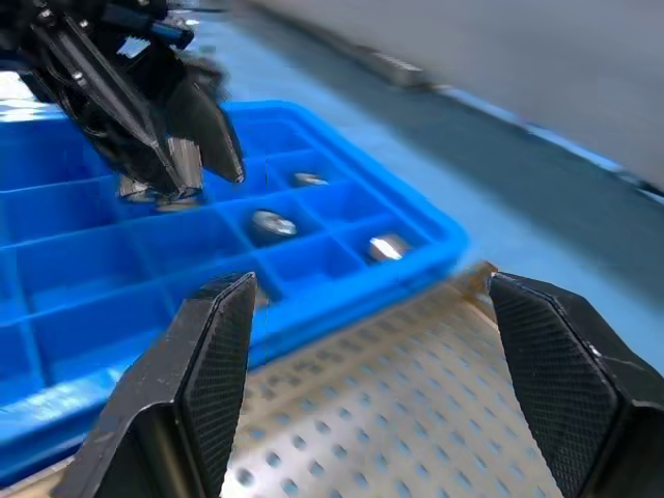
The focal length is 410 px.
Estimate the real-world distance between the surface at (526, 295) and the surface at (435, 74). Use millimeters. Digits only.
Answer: 714
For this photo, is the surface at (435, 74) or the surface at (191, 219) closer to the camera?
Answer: surface at (191, 219)
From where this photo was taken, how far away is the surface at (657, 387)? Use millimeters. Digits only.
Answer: 60
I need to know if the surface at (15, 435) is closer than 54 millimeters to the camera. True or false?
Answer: false
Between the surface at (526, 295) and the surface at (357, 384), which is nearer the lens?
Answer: surface at (526, 295)
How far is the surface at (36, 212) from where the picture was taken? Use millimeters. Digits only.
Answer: 246
